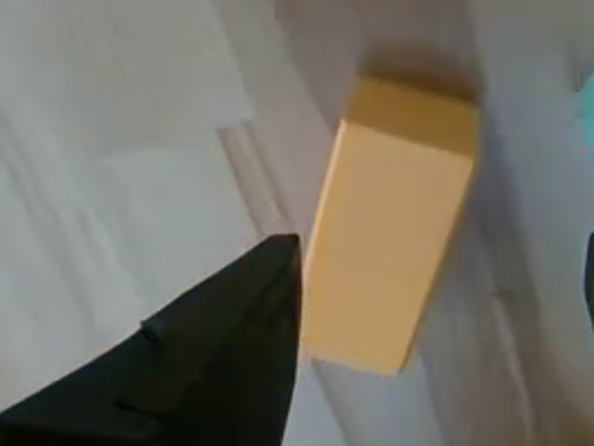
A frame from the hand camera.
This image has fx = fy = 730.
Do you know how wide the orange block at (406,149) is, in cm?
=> 2.8
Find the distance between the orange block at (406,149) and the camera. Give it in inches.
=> 5.8
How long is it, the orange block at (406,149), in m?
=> 0.065
